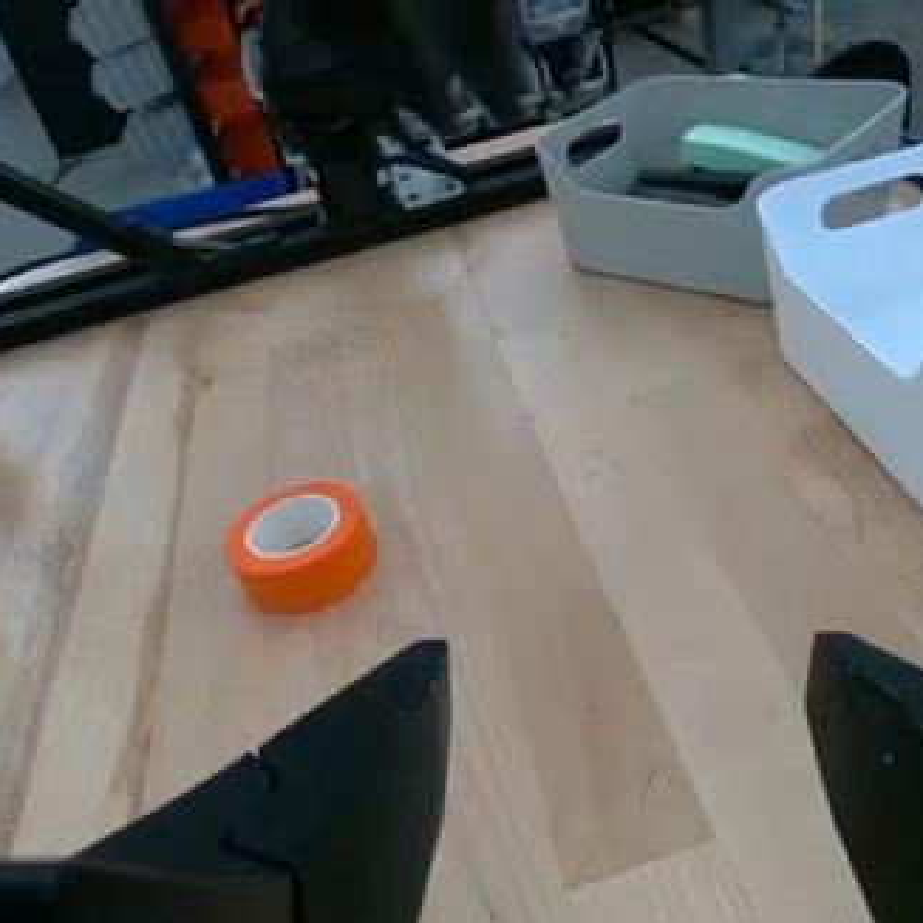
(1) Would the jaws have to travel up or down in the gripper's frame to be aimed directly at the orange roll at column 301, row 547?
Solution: down
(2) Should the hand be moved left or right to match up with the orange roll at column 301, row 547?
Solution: left
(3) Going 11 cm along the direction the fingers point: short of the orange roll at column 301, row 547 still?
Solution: yes
